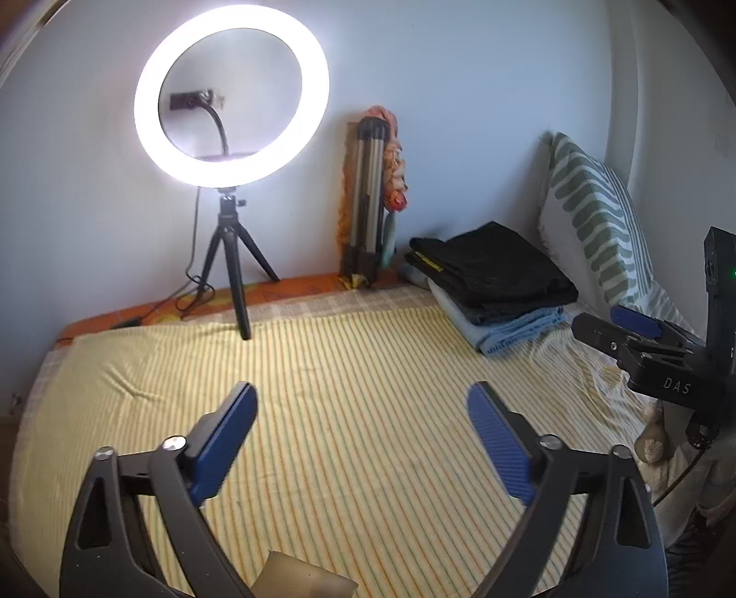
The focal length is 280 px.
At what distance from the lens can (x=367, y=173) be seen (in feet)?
1.40

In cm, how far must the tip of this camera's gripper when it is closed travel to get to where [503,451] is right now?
7.3

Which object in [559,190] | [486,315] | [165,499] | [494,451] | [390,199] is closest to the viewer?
[165,499]

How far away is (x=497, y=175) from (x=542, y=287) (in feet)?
1.17

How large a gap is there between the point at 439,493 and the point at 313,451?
12.9 centimetres

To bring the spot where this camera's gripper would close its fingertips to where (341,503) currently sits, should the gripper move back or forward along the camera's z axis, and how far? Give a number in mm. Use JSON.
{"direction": "forward", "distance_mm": 75}

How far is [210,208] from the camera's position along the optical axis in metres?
0.40

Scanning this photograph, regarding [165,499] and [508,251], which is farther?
[508,251]

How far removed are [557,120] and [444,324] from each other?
74.0 cm

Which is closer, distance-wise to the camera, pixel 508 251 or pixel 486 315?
pixel 486 315

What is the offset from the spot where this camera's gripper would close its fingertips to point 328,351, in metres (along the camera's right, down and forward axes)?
(-0.047, 0.024, 0.241)

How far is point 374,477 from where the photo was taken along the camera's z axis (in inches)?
9.07

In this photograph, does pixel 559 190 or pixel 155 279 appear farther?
pixel 559 190

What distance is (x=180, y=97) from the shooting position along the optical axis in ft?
0.82

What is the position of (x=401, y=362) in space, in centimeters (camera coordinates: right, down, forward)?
(4.8, 7.2, 36.5)

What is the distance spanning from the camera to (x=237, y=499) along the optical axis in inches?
7.56

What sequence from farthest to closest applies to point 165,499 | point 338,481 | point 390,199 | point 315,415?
point 390,199 > point 315,415 > point 338,481 > point 165,499

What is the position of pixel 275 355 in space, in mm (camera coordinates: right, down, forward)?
(-116, 63, 352)

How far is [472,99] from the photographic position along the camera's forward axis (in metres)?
0.45

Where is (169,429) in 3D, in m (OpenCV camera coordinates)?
(-0.214, 0.134, 0.235)

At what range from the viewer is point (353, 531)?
0.18 meters

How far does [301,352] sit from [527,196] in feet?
2.41

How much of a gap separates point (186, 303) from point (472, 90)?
2.334 ft

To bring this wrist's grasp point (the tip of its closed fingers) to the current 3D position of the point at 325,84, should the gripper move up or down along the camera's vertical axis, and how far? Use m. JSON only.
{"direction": "up", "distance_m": 0.312}

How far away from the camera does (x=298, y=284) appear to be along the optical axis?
51.8 centimetres

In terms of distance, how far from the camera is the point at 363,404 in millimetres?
304

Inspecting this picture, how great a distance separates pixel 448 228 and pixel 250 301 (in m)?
0.46
